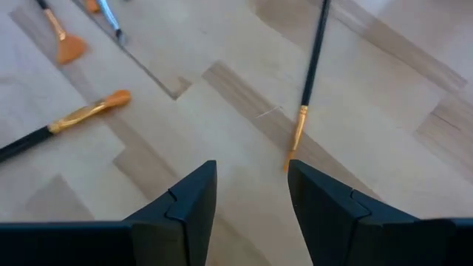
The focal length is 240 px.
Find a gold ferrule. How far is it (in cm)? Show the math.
Pixel: (87, 111)
Opposite edges: (50, 130), (104, 102)
Span in pixels = √((104 − 50)² + (130 − 102)²) = 61 px
Real span ≈ 4.0 cm
Distance from the camera = focal length × real span / span in pixels = 240 × 4.0 / 61 = 15.7 cm
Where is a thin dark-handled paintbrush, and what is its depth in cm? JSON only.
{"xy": [324, 13], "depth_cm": 17.6}
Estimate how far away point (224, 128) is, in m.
0.160
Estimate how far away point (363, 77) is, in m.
0.163
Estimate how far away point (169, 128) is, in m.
0.162
